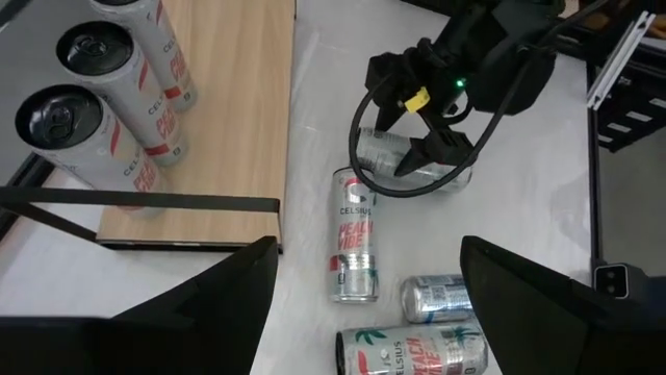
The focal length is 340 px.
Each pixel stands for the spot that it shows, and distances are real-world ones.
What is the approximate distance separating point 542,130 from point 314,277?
0.443 m

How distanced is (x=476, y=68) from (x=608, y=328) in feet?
0.906

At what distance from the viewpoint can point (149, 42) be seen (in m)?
0.315

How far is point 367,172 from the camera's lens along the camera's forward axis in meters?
0.424

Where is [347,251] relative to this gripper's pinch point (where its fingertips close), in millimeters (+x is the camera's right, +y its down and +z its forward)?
(2, 49, 265)

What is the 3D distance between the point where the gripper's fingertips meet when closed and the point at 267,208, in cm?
15.5

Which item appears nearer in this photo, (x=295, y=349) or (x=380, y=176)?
(x=295, y=349)

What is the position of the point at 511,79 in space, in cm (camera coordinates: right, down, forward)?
(14.6, -9.2, 27.8)

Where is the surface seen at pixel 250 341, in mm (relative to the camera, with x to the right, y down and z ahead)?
(-21, 37, 83)

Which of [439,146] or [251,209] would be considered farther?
[439,146]

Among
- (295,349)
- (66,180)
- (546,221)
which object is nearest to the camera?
(295,349)

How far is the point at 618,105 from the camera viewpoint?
0.684 m

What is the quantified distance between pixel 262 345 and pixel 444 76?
1.152ft

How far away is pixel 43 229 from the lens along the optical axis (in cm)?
39.4

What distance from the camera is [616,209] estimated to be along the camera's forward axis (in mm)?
1503

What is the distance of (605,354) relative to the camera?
0.181 feet

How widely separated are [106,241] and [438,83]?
1.283ft

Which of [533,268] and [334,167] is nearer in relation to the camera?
[533,268]

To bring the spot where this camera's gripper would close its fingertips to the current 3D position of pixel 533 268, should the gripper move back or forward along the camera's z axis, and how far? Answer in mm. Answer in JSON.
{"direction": "back", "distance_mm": 30}

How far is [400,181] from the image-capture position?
17.52 inches

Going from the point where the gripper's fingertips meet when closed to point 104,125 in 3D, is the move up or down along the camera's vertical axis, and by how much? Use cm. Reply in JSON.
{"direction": "up", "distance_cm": 6.6}

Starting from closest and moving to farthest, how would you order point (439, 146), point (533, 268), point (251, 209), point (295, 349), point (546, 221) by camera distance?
point (533, 268), point (251, 209), point (439, 146), point (295, 349), point (546, 221)

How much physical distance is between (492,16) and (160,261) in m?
0.428

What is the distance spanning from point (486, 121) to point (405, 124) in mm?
140

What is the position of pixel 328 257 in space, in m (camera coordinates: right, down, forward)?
(-0.010, 0.085, 0.426)

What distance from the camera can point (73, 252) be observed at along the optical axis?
389 millimetres

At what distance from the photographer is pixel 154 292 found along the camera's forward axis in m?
0.384
